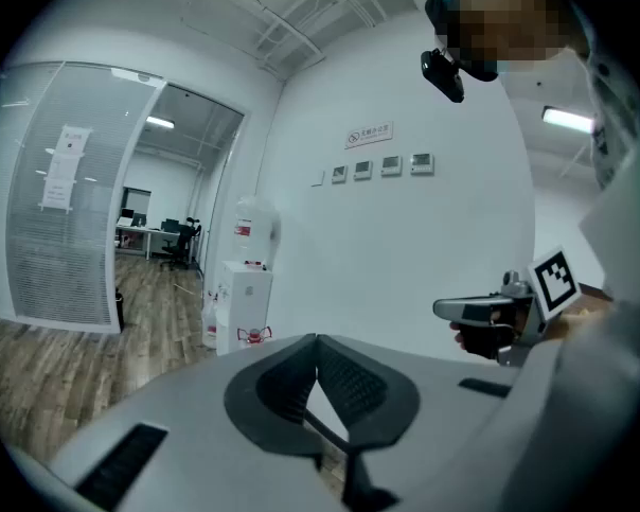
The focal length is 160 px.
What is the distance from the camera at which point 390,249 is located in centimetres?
59.0

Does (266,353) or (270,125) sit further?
(270,125)

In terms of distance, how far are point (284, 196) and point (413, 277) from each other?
0.944 metres

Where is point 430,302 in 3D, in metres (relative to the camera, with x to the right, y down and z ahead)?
(0.379, 0.159, 0.478)

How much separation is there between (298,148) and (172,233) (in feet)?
11.697

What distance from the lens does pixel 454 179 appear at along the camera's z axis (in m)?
0.447

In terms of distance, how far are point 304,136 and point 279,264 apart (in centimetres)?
94.9

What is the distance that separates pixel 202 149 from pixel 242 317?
15.131 feet

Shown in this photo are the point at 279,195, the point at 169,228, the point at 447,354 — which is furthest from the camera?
the point at 169,228

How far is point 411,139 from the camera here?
544 mm

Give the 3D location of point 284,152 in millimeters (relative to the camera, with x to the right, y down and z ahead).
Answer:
(-285, -851, 1158)

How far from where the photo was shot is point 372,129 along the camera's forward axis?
2.183 ft

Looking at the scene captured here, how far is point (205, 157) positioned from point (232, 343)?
5004 millimetres

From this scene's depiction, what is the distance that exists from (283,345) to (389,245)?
0.587 meters

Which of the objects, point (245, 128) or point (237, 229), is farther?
point (245, 128)

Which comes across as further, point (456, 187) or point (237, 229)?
point (237, 229)

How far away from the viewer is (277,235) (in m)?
1.088

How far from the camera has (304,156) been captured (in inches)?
38.60

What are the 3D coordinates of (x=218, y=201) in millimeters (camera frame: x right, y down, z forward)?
(-967, -523, 1338)

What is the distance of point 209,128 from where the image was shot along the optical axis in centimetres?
246.3

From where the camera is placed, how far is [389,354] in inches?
2.64

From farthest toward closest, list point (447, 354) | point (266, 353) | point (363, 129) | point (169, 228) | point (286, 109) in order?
point (169, 228)
point (286, 109)
point (363, 129)
point (447, 354)
point (266, 353)

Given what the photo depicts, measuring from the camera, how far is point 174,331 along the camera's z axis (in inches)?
45.89
